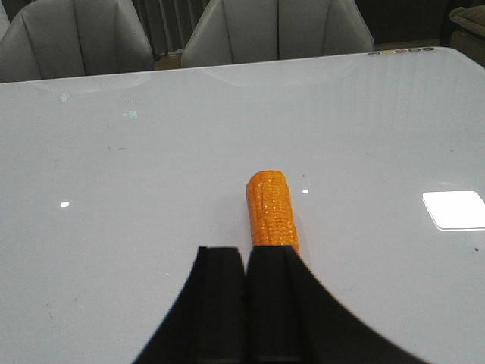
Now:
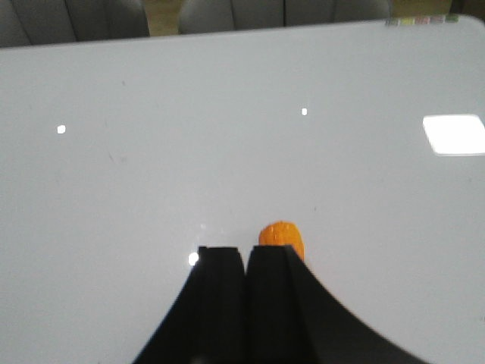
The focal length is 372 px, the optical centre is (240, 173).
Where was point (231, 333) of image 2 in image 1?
on the gripper
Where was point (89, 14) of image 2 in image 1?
[102, 65]
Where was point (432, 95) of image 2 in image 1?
[414, 94]
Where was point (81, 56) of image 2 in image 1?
[90, 84]
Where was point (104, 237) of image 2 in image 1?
[95, 201]
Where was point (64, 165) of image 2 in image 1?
[62, 153]
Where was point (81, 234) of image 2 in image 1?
[71, 199]
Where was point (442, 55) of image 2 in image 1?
[422, 70]
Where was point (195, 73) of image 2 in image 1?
[194, 90]
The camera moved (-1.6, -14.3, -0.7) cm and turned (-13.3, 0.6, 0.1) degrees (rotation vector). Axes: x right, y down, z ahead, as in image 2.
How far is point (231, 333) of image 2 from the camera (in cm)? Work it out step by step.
Match in image 1: it moves with the camera, so can't triangulate
Depth by eye: about 7.8 cm
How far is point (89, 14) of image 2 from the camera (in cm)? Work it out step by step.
Match in image 1: (102, 65)
Lens distortion: small
Without the rotation = (102, 65) rotated by (13.3, -0.6, -0.1) degrees = (83, -38)
Disparity in y = -38 - 14 = -52 px
Pixels from centre = -38 - 173 = -211 px
Depth = (focal length * move down - pixels from centre * move ahead) / disparity = (372 * (-14.3) - (-211) * (-0.7)) / (-52) = (-5319.6 - 147.7) / (-52) = -5467.3 / (-52) = 105.1 cm
